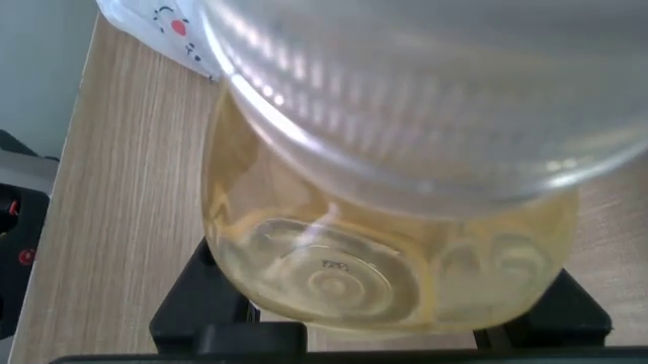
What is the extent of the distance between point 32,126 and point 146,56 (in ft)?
2.628

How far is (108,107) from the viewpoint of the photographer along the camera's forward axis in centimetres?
27.9

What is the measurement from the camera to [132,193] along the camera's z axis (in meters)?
0.259

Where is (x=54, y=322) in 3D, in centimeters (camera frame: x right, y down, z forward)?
(-17.1, 9.0, 20.7)

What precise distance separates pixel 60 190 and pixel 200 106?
0.136 metres

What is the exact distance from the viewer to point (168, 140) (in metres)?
0.291

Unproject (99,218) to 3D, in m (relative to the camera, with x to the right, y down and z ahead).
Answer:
(-0.165, 0.029, 0.242)

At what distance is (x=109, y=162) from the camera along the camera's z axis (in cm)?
26.1

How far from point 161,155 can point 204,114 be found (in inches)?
2.35

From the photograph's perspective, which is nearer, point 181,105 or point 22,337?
point 22,337

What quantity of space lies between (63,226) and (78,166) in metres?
0.048

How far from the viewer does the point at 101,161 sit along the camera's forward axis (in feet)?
0.848

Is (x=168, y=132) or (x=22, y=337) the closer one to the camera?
(x=22, y=337)

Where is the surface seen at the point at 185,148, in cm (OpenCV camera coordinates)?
(-12.3, -2.9, 29.5)

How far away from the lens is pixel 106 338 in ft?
0.709

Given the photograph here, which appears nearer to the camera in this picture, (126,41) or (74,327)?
(74,327)

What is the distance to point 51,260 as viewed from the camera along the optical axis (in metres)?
0.219

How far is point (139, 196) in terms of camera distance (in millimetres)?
260

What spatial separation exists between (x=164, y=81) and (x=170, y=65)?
2.2cm

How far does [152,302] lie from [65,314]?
50 millimetres

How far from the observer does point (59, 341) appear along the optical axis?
0.205 meters
